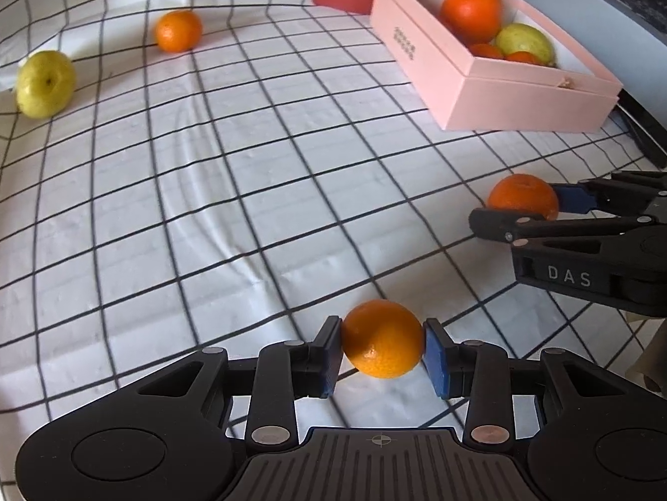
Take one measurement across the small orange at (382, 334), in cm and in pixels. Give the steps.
Real span ≈ 2.9 cm
Edge pixels: (382, 299), (382, 378)
Span in pixels = 378 - 299 = 79 px
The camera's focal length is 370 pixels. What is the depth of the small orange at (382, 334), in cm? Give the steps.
Distance from the camera = focal length × real span / span in pixels = 370 × 2.9 / 79 = 13.6 cm
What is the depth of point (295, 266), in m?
0.188
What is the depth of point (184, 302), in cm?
16.4
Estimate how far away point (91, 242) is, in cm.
16.7
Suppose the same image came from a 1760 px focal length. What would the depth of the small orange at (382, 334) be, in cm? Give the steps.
Distance from the camera = focal length × real span / span in pixels = 1760 × 2.9 / 79 = 64.6 cm
